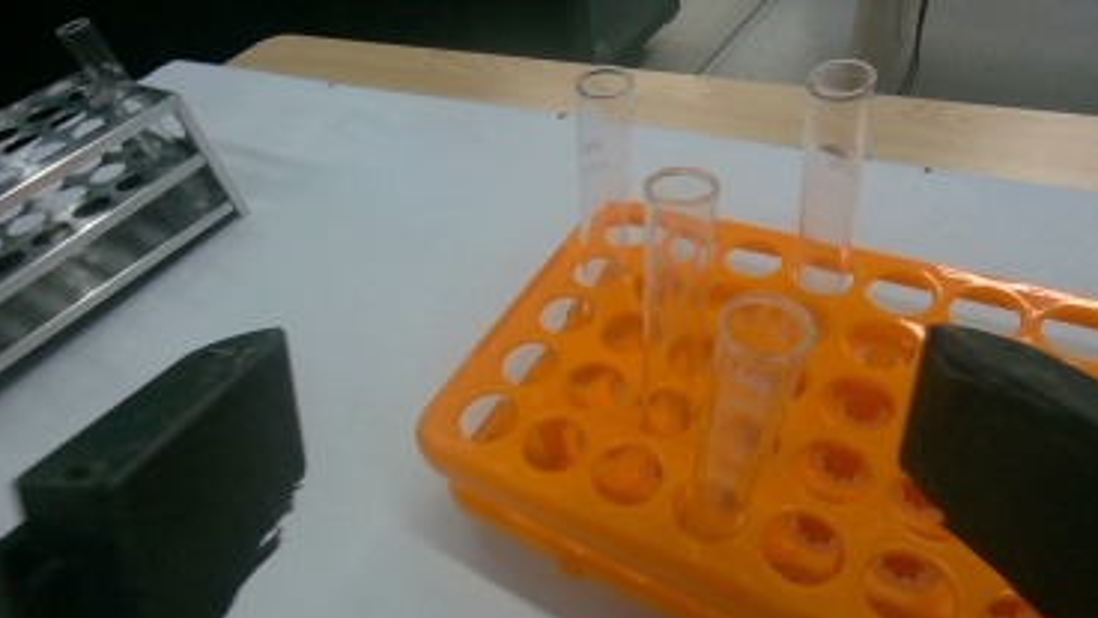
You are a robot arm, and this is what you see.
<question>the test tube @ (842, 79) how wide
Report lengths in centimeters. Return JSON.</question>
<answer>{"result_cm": 1.4}</answer>
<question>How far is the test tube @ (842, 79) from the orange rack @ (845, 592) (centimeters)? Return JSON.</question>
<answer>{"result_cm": 11.7}</answer>
